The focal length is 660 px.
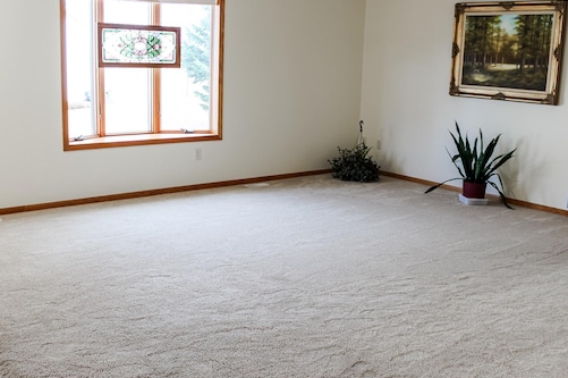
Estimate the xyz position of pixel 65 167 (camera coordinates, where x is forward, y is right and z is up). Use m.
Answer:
(5.65, -1.86, 0.18)

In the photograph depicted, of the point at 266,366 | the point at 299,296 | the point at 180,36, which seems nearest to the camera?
the point at 266,366

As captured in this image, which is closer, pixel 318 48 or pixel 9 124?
pixel 9 124

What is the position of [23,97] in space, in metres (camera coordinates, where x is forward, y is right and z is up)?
(5.32, -2.08, 0.73)

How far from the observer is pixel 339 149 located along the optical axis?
766cm

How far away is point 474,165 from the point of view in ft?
20.9

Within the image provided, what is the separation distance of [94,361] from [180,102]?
3.98 m

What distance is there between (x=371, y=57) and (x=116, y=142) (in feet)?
10.5

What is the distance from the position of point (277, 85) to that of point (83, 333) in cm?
421

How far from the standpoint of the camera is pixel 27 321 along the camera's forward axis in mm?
3365

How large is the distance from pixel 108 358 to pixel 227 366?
546 mm

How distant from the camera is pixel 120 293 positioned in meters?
3.78

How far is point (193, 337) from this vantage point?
10.6 feet

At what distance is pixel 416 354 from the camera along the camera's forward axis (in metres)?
3.14

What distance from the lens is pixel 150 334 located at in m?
3.27

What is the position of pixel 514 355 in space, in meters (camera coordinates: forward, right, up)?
(3.16, 1.11, -0.80)

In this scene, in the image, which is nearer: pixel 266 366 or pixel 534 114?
pixel 266 366

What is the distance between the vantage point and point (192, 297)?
12.3ft

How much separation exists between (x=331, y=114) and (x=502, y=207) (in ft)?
7.34

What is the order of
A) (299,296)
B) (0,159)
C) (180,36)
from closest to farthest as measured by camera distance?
(299,296) < (0,159) < (180,36)

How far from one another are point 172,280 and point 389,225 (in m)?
2.14

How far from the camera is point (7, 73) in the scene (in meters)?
5.20

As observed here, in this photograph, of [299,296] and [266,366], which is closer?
[266,366]
